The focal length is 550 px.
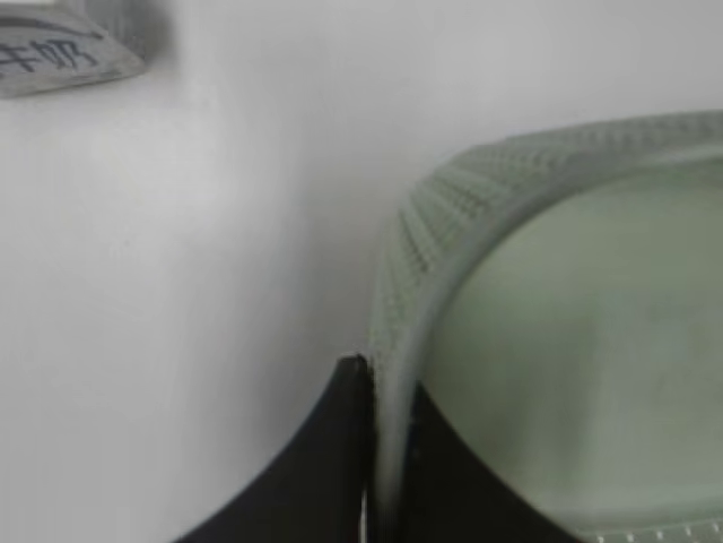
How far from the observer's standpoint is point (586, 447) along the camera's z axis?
0.19 meters

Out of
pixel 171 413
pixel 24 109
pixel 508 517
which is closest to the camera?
pixel 508 517

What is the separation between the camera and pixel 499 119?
0.811 ft

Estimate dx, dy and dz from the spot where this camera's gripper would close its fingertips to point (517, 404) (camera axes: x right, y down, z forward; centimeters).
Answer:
(4.8, 1.6, 6.1)

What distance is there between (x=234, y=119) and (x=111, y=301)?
0.307 ft

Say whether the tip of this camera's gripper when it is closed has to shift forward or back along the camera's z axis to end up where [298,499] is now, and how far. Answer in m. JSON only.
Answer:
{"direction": "back", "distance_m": 0.050}

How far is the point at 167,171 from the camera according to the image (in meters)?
0.23

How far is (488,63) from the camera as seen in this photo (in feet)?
0.79

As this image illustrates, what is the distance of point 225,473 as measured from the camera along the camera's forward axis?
26.1cm

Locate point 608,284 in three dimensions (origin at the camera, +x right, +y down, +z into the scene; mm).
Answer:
(77, 9, 176)

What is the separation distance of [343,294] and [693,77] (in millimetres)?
188

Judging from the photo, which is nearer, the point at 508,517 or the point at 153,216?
the point at 508,517

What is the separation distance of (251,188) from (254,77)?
0.04 metres

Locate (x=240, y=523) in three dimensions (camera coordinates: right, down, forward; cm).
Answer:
(-1.4, 3.1, 6.4)

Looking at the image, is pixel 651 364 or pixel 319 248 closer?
pixel 651 364

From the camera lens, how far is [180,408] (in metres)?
0.25

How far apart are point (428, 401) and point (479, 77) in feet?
0.60

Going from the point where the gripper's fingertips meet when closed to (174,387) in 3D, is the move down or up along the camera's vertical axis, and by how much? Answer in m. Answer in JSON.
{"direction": "down", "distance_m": 0.026}

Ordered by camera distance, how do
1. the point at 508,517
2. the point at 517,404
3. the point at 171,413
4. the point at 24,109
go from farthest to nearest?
the point at 171,413 → the point at 24,109 → the point at 517,404 → the point at 508,517

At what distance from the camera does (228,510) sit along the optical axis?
0.221 feet

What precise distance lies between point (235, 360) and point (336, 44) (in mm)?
144

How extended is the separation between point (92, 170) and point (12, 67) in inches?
2.08

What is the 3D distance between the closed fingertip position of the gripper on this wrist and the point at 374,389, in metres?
0.02

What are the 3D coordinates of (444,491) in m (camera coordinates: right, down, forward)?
(0.010, 0.030, 0.072)

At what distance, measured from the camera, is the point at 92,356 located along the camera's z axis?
0.793ft

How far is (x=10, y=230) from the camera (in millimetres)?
227

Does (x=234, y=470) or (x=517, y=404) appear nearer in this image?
(x=517, y=404)
